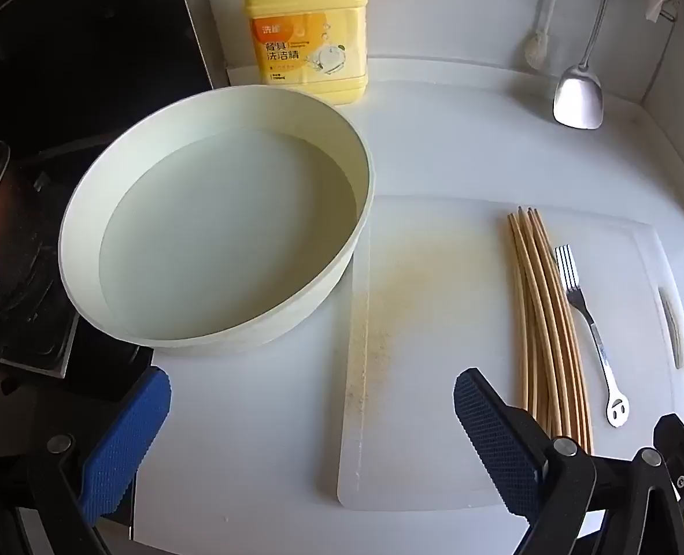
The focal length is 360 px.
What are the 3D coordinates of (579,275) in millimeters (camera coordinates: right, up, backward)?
(233, 1, -290)

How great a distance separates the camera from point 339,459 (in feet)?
0.757

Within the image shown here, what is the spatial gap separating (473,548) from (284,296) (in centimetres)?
24.8

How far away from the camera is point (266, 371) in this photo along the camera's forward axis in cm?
26.6

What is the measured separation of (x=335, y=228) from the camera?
305mm

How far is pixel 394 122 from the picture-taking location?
0.410m

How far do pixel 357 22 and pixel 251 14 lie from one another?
11.8 cm

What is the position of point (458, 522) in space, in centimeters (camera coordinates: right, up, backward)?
(8.8, -17.6, -20.1)

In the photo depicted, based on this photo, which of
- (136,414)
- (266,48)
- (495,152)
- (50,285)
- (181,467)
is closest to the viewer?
(136,414)

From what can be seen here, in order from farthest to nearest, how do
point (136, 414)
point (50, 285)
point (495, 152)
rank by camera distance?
point (495, 152) → point (50, 285) → point (136, 414)

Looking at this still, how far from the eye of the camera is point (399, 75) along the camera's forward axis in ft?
1.493

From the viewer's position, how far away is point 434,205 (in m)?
0.331

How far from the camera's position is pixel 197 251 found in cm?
29.7

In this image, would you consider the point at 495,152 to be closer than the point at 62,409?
No

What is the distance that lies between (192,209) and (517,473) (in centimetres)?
33.4

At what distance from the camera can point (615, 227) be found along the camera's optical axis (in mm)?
319

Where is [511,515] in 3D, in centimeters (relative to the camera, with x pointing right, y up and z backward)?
(13.1, -17.7, -19.9)

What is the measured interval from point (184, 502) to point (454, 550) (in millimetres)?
206

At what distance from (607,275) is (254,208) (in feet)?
1.187

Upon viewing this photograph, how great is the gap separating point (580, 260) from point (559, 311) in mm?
80

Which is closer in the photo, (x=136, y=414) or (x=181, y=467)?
(x=136, y=414)

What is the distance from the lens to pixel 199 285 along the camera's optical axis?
28.0cm

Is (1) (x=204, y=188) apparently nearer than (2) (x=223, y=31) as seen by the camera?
Yes
